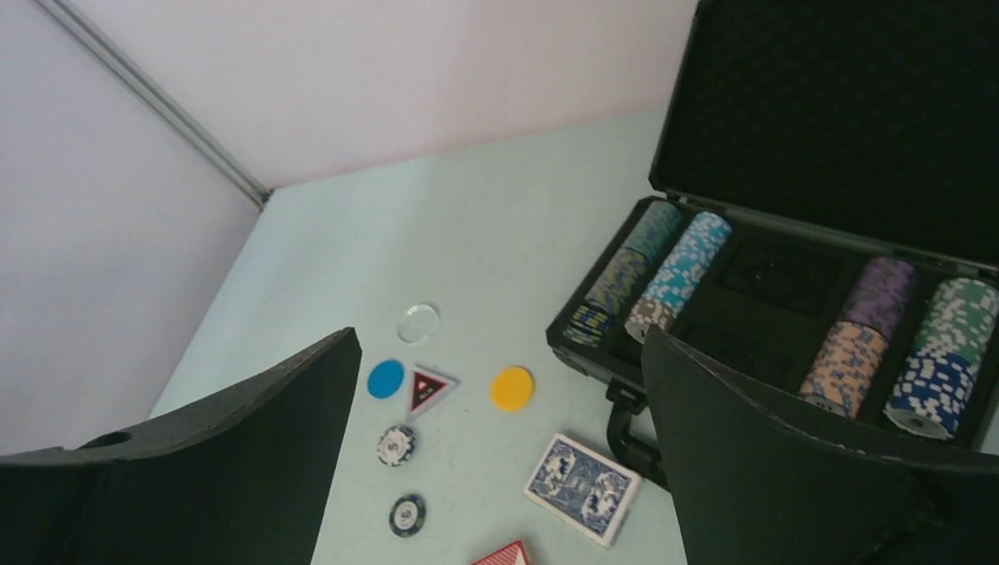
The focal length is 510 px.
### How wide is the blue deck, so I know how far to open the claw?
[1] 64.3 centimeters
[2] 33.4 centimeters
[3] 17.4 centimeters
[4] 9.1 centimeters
4

